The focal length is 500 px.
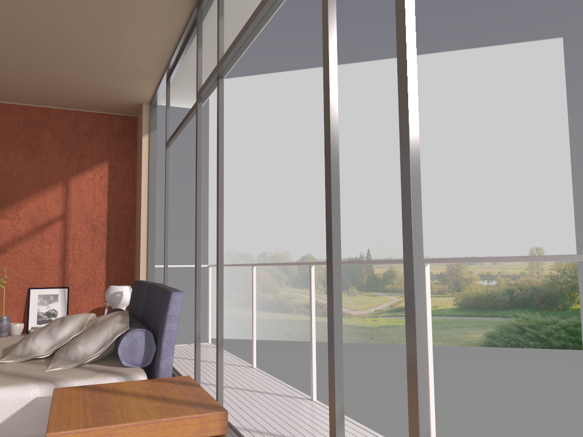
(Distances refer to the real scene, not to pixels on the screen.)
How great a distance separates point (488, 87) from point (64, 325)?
21954 millimetres

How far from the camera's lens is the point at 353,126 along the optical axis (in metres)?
23.0

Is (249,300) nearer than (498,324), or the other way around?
(498,324)

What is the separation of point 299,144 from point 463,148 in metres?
7.29

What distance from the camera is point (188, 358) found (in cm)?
543

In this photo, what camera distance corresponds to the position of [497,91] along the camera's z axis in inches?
843

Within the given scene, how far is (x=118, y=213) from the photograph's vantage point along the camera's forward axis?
6.79 meters

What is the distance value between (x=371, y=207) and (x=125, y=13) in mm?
18995

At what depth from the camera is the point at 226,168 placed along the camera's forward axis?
80.9 feet

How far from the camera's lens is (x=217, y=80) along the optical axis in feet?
11.6

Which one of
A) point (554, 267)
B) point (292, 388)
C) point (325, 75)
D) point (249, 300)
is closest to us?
point (325, 75)

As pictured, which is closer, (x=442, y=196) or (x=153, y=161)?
(x=153, y=161)

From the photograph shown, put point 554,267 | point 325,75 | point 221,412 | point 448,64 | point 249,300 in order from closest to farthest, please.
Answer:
point 221,412 < point 325,75 < point 554,267 < point 448,64 < point 249,300

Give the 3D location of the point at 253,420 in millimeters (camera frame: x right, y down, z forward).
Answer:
(-242, 1292, 3231)

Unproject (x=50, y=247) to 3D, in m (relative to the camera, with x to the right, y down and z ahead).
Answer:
(-3.07, 0.37, 6.42)

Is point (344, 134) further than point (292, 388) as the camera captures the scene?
Yes

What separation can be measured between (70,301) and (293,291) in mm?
17114

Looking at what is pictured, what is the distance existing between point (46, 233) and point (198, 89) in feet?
11.9

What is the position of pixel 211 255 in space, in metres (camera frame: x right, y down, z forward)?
(-3.88, 1.78, 24.47)

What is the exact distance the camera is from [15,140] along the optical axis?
251 inches

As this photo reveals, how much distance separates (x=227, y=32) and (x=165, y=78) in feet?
4.24

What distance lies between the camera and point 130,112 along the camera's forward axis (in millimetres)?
6850

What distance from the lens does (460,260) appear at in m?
2.31
